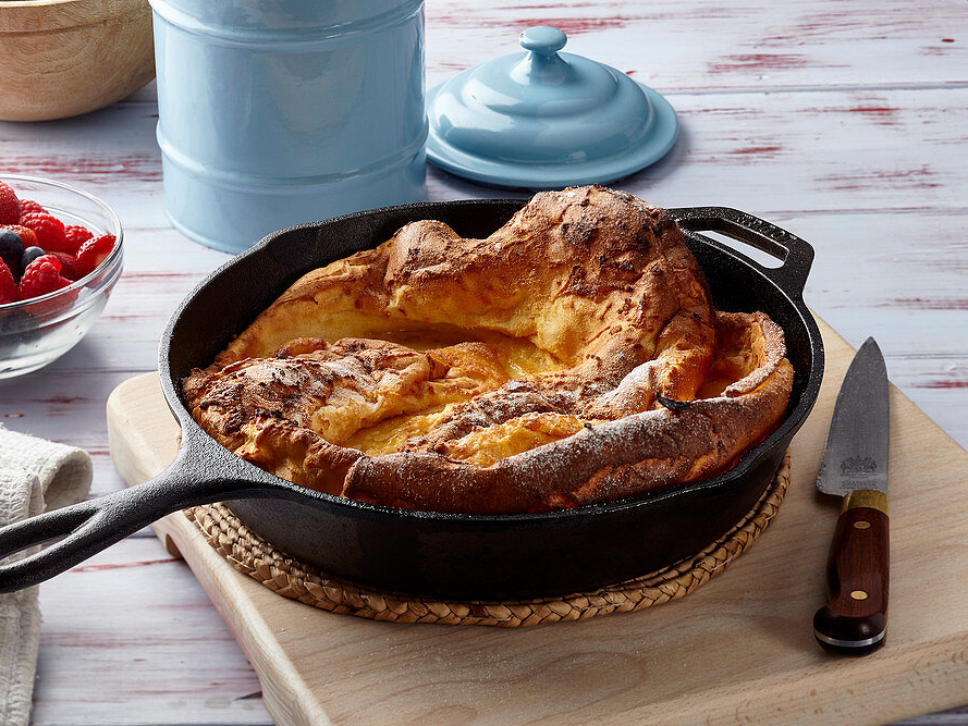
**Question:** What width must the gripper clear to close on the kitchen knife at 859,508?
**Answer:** about 2.8 cm

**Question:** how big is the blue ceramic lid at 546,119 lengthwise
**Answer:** about 13.8 cm

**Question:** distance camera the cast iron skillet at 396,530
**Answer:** about 68.5 cm

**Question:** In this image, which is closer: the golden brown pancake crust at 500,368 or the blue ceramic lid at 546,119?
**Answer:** the golden brown pancake crust

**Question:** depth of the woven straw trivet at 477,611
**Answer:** about 71.4 cm

